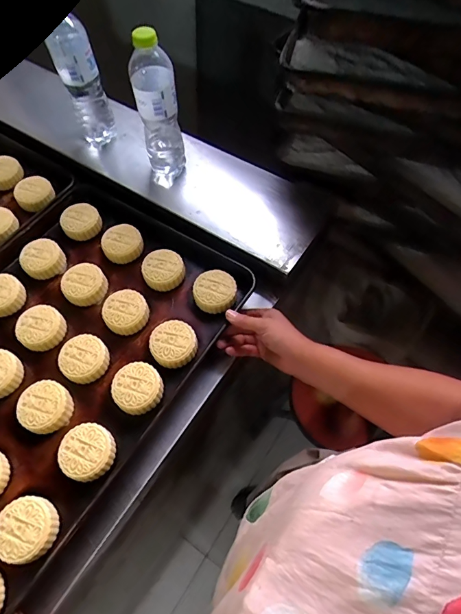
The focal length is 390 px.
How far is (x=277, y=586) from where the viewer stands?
256 millimetres

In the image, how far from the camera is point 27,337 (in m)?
0.569

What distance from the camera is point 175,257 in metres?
0.625

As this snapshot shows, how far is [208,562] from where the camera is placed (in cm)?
120.5

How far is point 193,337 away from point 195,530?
0.950m

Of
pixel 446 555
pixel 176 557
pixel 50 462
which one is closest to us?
pixel 446 555

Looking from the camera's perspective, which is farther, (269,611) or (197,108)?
(197,108)

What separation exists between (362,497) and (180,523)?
115.1 centimetres

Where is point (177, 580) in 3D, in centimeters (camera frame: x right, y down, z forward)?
(-16.0, 82.0, 117.4)

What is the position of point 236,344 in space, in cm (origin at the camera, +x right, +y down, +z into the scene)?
(0.9, 5.5, 58.0)

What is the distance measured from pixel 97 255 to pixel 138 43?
0.317m

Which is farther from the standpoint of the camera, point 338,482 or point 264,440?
point 264,440

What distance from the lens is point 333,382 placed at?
1.608ft

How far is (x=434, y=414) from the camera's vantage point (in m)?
0.408

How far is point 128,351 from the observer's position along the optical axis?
582mm

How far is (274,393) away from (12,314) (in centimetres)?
65.4

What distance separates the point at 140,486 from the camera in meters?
0.524

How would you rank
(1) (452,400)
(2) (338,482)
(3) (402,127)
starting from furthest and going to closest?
(3) (402,127) → (1) (452,400) → (2) (338,482)

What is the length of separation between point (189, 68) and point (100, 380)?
45.18 inches

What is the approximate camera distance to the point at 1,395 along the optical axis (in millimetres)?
545

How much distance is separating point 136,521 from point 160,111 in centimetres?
115.0

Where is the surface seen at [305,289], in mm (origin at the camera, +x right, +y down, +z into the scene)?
(203, -47, 1058)

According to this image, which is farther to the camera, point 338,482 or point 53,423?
point 53,423
